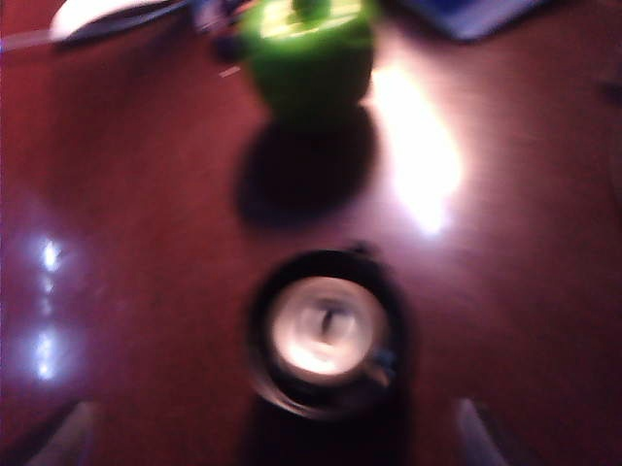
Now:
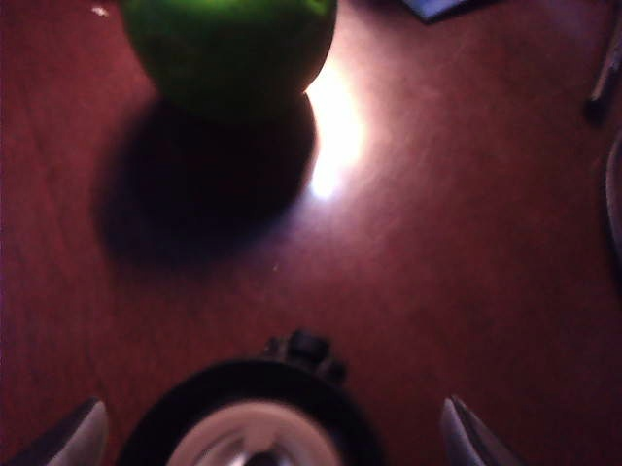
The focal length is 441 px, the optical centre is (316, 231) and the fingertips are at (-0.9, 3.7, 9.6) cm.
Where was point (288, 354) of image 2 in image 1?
[349, 250]
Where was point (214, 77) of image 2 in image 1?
[301, 97]
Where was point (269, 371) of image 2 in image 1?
[337, 259]
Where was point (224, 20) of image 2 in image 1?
[302, 61]
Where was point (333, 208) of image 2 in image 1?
[393, 182]
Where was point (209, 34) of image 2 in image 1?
[296, 69]
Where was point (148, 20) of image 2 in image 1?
[259, 68]
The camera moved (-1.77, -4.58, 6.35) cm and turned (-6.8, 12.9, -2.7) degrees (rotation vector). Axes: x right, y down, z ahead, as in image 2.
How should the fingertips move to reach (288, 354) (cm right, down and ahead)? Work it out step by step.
Match in image 1: (349, 250)
Lens distortion: small
Without the rotation = (349, 250) rotated by (6.8, -12.9, 2.7) degrees = (249, 196)
Parallax in y = 196 − 354 = -158 px
Pixels from centre = 196 − 231 = -35 px
Depth = (focal length × move down − pixels from centre × move ahead) / parallax = (441 × (-4.58) − (-35) × 6.35) / (-158) = (-2019.78 − (-222.25)) / (-158) = -1797.53 / (-158) = 11.4 cm
Right of the camera = (x − centre x) × depth / focal length = (288 − 316) × 11.4 / 441 = -0.7 cm
Down from the camera = (y − centre y) × depth / focal length = (354 − 231) × 11.4 / 441 = 3.2 cm
From the fingertips = (right, down, depth) − fingertips = (-0.7, 3.2, 11.4) − (-0.9, 3.7, 9.6) = (0.2, -0.5, 1.8) cm
Is that point where the fingertips would close? no
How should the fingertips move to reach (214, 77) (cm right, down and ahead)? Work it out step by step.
Match in image 1: (301, 97)
Lens distortion: small
Without the rotation = (301, 97) rotated by (6.8, -12.9, 2.7) degrees = (204, 29)
Parallax in y = 29 − 77 = -48 px
Pixels from centre = 29 − 231 = -202 px
Depth = (focal length × move down − pixels from centre × move ahead) / parallax = (441 × (-4.58) − (-202) × 6.35) / (-48) = (-2019.78 − (-1282.7)) / (-48) = -737.08 / (-48) = 15.4 cm
Right of the camera = (x − centre x) × depth / focal length = (214 − 316) × 15.4 / 441 = -3.6 cm
Down from the camera = (y − centre y) × depth / focal length = (77 − 231) × 15.4 / 441 = -5.4 cm
From the fingertips = (right, down, depth) − fingertips = (-3.6, -5.4, 15.4) − (-0.9, 3.7, 9.6) = (-2.7, -9.1, 5.8) cm
Is that point where the fingertips would close? no
